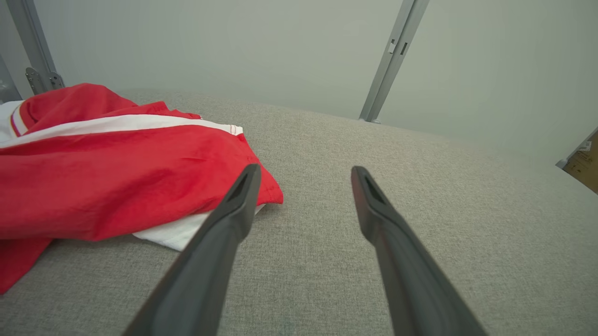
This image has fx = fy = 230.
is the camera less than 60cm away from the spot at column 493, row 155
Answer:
Yep
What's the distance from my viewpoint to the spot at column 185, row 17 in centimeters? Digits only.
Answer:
51.1
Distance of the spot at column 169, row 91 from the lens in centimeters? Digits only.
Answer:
37.9
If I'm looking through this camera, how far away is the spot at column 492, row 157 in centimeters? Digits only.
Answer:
42.6
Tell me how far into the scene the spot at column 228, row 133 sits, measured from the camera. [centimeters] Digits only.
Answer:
26.7
